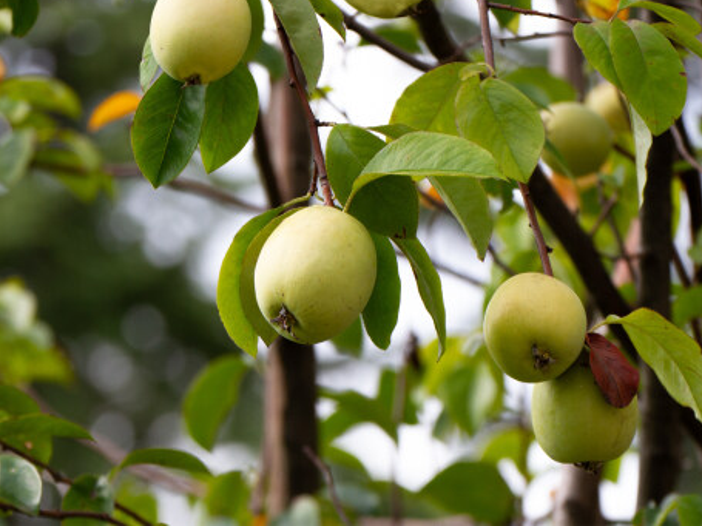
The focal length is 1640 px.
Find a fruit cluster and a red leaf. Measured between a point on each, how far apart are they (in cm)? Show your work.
Fruit cluster: pixel (556, 369), depth: about 80.5 cm
Red leaf: pixel (613, 370), depth: about 80.9 cm
Offset in the image plane: about 2.9 cm
Depth offset = 80.9 - 80.5 = 0.4 cm
Total distance = sqrt(offset in the image plane^2 + depth offset^2) = sqrt(2.9^2 + 0.4^2) = 2.9 cm
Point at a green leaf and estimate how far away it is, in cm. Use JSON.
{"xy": [428, 159], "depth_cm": 74.0}
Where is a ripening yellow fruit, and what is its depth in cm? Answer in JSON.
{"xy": [315, 273], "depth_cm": 74.8}
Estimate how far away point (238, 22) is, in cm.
78.6
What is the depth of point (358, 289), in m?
0.767
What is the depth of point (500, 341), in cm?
79.9
